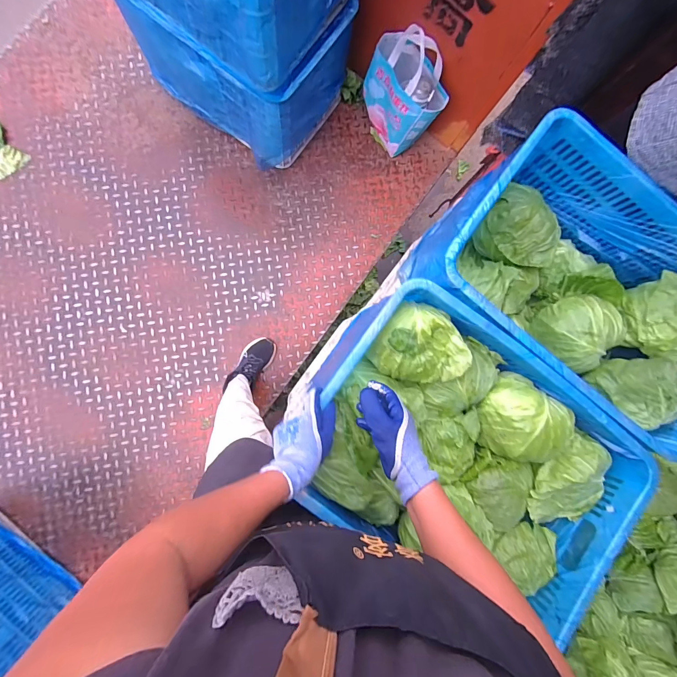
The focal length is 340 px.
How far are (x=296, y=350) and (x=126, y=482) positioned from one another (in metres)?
0.733

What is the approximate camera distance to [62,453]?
112.3 cm

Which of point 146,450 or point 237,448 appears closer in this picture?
point 237,448

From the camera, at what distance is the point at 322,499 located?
0.556m

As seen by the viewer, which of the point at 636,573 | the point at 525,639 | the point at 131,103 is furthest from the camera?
the point at 131,103

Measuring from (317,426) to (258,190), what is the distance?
101.8cm

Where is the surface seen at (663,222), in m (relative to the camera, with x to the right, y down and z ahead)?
(0.651, -0.233, 0.673)

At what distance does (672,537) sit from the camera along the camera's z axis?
39.04 inches

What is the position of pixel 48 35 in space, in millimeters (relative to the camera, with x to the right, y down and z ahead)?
(-975, -1016, 1125)

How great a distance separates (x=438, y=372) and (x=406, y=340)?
99 mm

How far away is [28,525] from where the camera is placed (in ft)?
3.559

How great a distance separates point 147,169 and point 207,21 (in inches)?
21.93

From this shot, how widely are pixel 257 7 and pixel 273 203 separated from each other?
1.928 feet

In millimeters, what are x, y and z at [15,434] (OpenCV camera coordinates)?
(-1066, 316, 1107)

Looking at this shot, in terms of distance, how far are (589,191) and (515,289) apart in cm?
24.1

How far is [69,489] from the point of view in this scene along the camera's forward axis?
1.118 m

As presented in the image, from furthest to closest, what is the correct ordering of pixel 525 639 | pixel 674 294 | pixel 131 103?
pixel 131 103, pixel 674 294, pixel 525 639

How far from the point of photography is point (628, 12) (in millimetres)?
610

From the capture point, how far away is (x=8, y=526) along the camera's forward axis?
3.473 ft

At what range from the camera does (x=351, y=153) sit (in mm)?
1254

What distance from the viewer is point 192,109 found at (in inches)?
46.61

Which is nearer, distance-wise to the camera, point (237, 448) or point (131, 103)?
point (237, 448)

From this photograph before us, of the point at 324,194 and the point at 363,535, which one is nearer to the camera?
the point at 363,535
